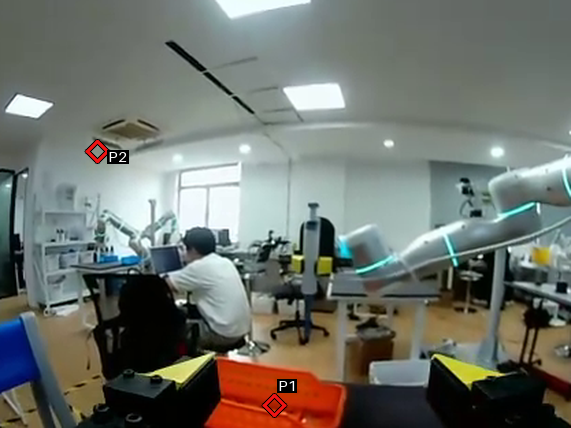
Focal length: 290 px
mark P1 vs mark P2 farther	mark P2
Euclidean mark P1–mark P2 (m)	5.43
